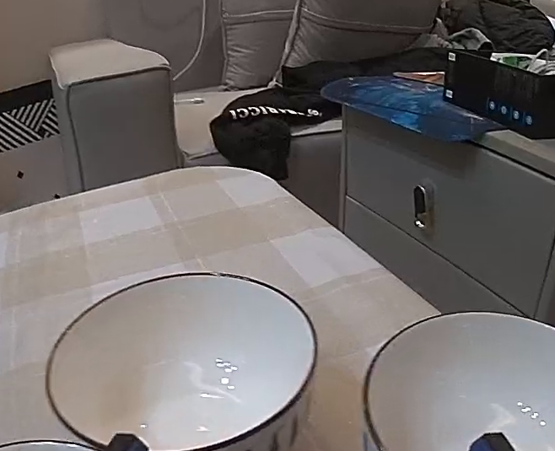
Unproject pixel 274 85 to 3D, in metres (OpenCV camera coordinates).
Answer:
(-0.011, -0.369, 1.330)

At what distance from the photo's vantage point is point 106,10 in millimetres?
1348

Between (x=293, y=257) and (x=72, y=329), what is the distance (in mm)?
204

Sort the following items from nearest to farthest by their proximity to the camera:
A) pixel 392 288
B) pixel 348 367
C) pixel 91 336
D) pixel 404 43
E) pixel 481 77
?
pixel 91 336 → pixel 348 367 → pixel 392 288 → pixel 481 77 → pixel 404 43

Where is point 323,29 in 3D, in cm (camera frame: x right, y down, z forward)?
(10.7, -49.1, 122.0)

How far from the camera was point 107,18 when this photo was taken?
1362mm

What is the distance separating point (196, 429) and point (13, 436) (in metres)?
0.11

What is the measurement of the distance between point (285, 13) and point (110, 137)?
0.70 m

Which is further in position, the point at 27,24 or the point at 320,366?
the point at 27,24

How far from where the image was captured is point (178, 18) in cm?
140.4

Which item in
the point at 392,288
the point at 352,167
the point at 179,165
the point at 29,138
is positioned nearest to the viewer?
the point at 392,288

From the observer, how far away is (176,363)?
0.838ft

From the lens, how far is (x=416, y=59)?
1239mm

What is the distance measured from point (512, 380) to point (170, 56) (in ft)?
4.60

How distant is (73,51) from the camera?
45.75 inches

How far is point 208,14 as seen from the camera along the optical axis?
1.41 meters

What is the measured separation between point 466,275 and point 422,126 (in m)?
0.20

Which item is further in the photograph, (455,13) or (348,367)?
(455,13)

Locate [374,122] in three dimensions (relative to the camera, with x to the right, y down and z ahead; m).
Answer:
(0.138, -0.151, 0.729)

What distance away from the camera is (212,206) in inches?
19.14

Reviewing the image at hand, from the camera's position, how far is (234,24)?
1332 mm

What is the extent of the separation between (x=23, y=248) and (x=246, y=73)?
40.98 inches

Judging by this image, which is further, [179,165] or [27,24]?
[27,24]
